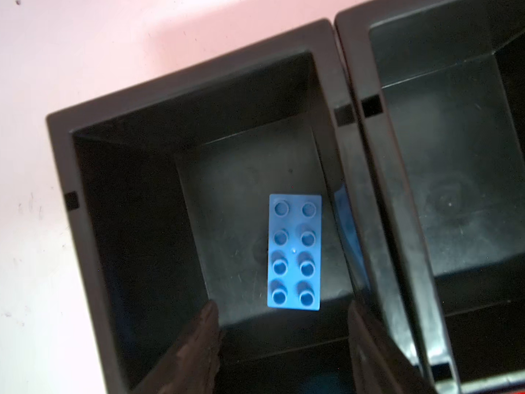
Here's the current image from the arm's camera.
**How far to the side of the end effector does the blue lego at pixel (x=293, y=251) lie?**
right 0.7 cm

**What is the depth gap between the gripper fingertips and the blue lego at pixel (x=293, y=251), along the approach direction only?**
5.2 cm

